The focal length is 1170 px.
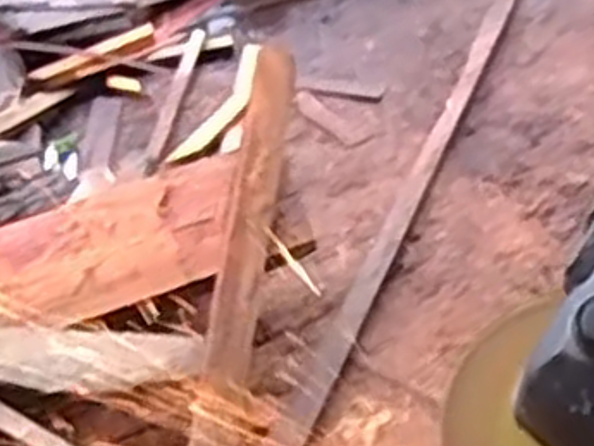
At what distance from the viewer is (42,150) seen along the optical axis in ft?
5.74

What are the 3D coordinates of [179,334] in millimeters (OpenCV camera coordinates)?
(-139, 133, 1390)

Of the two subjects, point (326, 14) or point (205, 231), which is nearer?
point (205, 231)

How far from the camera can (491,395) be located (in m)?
0.38

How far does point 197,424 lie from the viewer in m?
1.37

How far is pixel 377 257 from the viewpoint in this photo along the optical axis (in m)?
1.62

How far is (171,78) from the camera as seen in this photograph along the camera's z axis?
6.434 feet

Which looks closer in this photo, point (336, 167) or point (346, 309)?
point (346, 309)

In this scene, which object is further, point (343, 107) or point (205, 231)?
point (343, 107)

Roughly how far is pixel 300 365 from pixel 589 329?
1.18 metres

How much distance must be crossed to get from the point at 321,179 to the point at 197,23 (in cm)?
50.5

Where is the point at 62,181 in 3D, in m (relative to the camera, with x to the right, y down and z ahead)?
(-0.344, -0.060, 1.727)

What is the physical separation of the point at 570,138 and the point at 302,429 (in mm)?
696

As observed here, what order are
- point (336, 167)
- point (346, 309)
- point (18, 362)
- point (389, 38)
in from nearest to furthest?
point (18, 362) → point (346, 309) → point (336, 167) → point (389, 38)

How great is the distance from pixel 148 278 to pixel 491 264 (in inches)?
19.27

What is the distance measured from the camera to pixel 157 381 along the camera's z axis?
136.9 centimetres

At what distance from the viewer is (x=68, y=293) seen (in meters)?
1.44

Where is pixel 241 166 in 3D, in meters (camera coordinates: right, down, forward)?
(-0.070, -0.071, 1.485)

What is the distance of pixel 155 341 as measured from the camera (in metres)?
1.38

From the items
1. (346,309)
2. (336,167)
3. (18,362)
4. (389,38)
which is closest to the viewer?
(18,362)

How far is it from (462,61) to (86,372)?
898 millimetres

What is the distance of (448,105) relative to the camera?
1.86 m

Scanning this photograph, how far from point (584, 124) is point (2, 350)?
97.3cm
